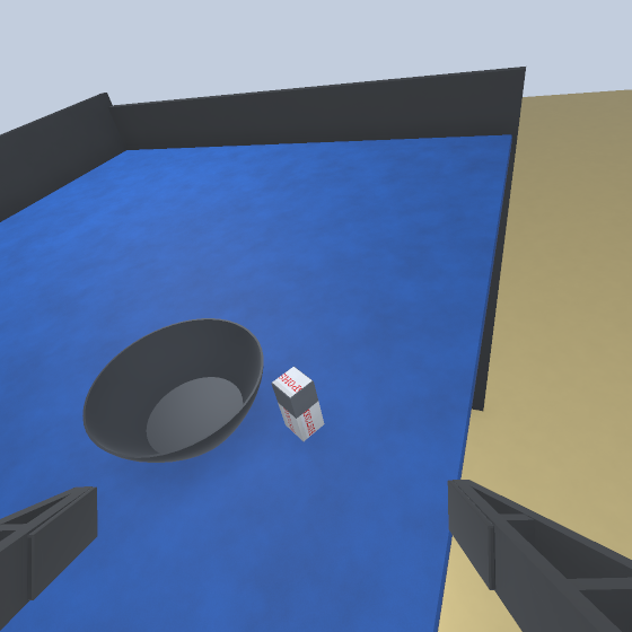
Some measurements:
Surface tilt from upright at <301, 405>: 0 degrees
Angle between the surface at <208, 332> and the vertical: 26 degrees
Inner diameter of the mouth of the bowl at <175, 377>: 17.1 centimeters
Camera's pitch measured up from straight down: 51 degrees
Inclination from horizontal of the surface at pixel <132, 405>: 54 degrees
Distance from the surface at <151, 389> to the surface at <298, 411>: 18.7 centimeters
